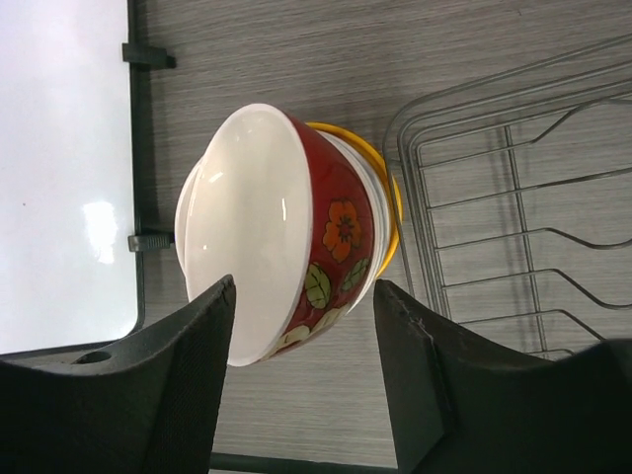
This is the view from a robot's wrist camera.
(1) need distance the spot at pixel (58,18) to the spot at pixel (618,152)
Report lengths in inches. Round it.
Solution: approx 16 inches
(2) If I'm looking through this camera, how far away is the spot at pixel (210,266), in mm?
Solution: Roughly 183 millimetres.
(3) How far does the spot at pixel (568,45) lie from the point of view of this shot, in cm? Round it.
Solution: Looks like 26 centimetres.
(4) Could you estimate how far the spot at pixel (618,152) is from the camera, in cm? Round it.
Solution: Around 27 centimetres.
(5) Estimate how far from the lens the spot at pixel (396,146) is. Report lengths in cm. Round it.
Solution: About 29 centimetres from the camera.
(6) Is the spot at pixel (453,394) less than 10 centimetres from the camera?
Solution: yes
